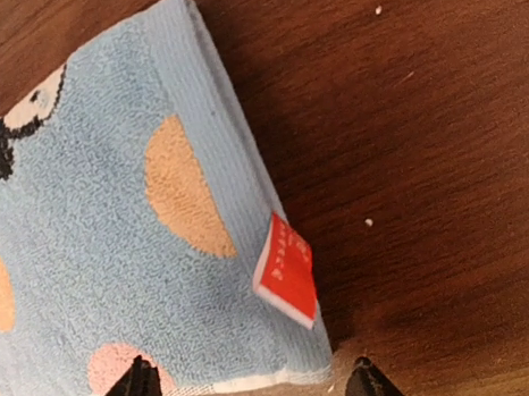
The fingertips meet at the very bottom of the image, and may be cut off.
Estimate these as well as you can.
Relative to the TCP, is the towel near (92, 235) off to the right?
nope
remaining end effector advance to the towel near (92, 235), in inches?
1.6 in more.
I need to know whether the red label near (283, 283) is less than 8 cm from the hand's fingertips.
yep
